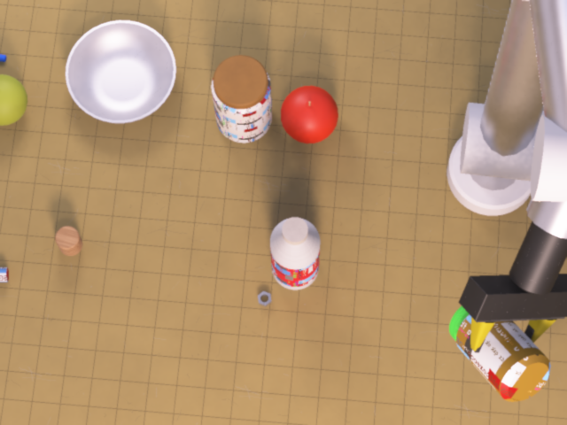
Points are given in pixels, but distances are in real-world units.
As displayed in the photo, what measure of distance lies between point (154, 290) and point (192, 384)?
129 millimetres

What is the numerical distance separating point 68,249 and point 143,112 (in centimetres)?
20.6

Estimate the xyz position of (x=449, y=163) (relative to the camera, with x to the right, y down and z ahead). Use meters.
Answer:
(0.209, -0.062, 1.905)

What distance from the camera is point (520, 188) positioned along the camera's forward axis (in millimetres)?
1891

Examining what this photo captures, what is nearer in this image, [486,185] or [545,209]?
[545,209]

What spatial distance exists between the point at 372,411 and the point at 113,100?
522 millimetres

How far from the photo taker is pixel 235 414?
72.69 inches

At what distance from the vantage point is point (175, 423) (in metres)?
1.844

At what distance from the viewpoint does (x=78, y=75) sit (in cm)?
196.2

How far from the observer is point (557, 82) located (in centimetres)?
145.8

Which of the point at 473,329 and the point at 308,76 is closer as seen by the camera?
the point at 473,329

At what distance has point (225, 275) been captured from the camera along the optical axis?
1898 millimetres

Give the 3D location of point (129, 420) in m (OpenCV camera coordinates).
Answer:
(-0.187, 0.253, 1.846)

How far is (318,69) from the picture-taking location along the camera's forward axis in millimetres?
1979

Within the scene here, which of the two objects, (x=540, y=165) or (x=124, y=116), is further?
(x=124, y=116)

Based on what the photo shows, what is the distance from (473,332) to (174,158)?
54.2cm

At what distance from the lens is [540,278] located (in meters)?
1.532
